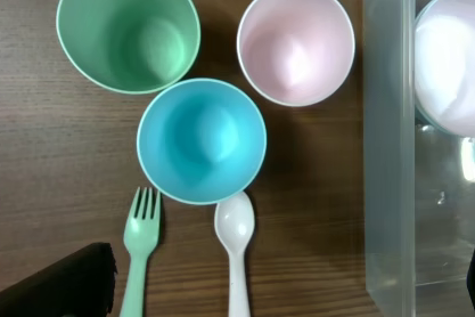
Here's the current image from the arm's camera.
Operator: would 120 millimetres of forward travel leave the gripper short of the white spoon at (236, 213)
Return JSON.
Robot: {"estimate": true}
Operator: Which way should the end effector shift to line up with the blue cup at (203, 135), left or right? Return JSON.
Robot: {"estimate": "left"}
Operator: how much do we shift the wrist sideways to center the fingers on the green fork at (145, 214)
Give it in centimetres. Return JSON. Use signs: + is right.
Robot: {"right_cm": -11.8}
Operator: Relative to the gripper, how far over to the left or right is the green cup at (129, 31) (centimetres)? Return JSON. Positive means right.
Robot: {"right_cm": -12.5}
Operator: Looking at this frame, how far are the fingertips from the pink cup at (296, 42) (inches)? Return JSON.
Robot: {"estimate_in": 9.5}
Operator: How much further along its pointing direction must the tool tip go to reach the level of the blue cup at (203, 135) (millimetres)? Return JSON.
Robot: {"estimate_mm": 197}
